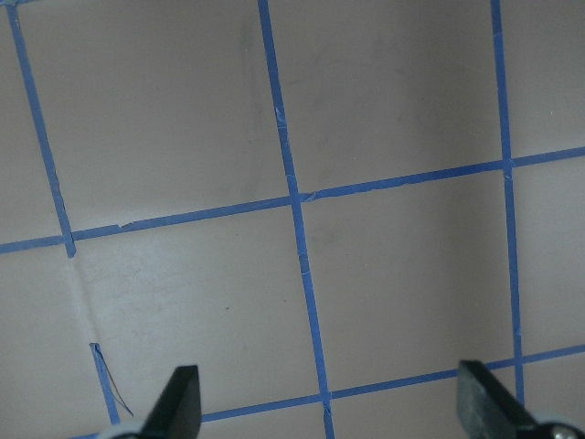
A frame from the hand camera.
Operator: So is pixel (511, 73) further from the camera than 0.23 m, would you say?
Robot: yes
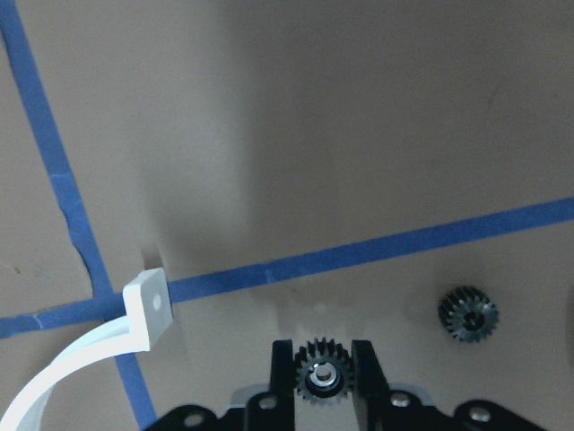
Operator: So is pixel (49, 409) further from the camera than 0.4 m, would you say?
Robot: no
